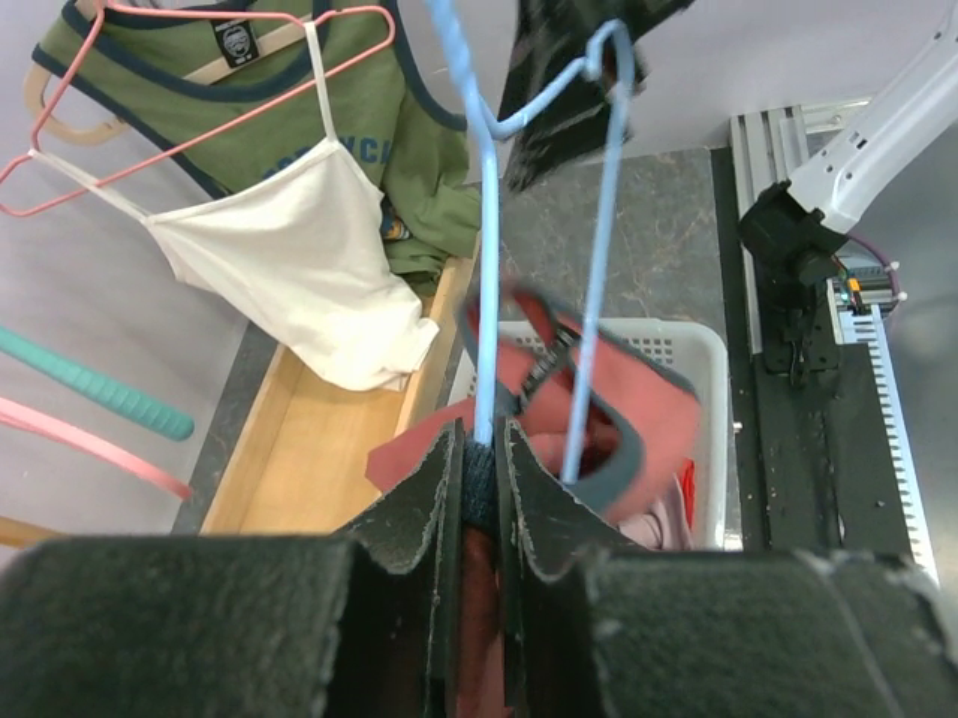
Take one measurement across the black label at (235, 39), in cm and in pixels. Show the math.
Physical size ≈ 3.6 cm
Endpoints: (218, 46), (252, 33)
Size in the image = √((252 − 218)² + (46 − 33)²) = 36 px
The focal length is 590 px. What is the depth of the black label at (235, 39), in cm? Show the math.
Distance from the camera = focal length × physical size ÷ size in the image = 590 × 3.6 ÷ 36 = 59.0 cm
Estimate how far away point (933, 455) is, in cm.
53.8
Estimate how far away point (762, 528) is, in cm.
56.1
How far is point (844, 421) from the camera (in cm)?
57.5
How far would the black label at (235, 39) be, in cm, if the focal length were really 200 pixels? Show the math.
Distance from the camera = focal length × physical size ÷ size in the image = 200 × 3.6 ÷ 36 = 20.0 cm
